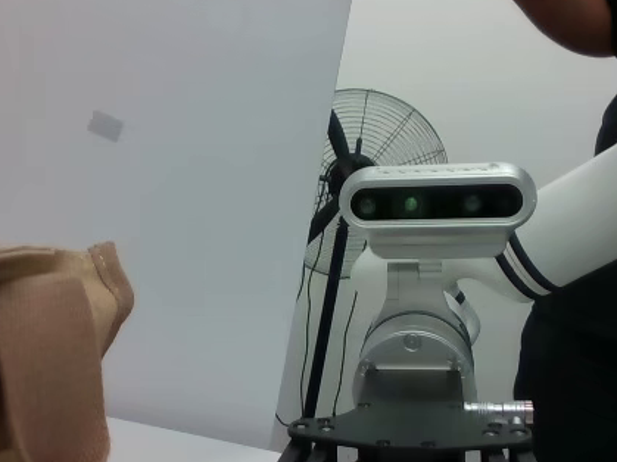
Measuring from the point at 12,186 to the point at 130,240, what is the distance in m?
0.119

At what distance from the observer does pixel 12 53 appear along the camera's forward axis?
812 millimetres

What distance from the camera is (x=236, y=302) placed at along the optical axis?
2.709ft

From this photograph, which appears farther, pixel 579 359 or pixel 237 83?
pixel 579 359

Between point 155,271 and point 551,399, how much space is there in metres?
0.438

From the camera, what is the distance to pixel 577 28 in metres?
0.996

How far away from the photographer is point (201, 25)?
810 mm

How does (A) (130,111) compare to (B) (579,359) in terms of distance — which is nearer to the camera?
(A) (130,111)

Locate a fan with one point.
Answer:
[377,155]

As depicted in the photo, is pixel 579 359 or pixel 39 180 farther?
pixel 579 359

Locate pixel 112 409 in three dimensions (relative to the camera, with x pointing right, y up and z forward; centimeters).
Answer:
(-18.2, -16.7, 82.7)

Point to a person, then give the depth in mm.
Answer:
(613, 370), 894 mm

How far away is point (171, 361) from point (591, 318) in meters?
0.414

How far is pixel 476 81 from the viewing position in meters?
2.286

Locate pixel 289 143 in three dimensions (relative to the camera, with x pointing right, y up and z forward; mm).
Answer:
(-18, 80, 819)

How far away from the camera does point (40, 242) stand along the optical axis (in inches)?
32.14

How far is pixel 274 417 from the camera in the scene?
83.5 centimetres

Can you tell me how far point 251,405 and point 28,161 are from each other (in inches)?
12.01

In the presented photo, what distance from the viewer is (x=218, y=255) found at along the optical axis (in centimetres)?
82.3
